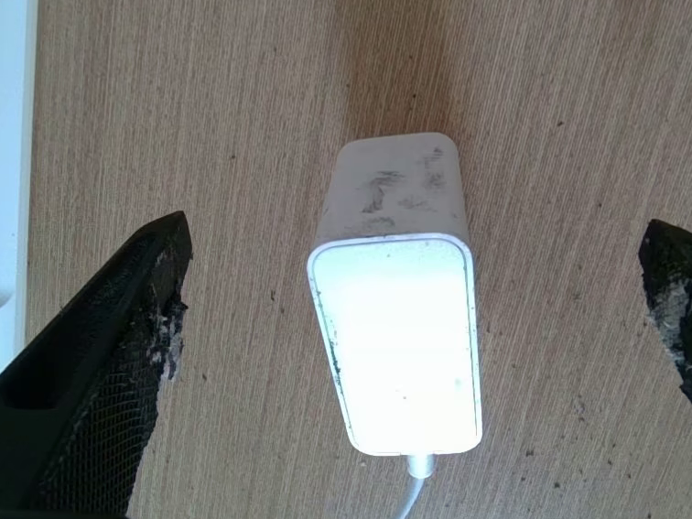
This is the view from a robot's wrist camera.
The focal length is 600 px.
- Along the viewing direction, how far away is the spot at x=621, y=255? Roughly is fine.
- around 15 cm
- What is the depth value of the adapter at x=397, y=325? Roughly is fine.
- around 11 cm
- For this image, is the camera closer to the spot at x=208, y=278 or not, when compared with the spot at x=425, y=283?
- nope
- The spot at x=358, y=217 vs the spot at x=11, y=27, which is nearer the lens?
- the spot at x=358, y=217
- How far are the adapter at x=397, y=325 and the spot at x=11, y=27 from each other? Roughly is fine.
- around 12 cm
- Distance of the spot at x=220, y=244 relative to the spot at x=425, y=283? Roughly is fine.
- around 8 cm
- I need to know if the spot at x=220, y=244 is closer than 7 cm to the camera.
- nope
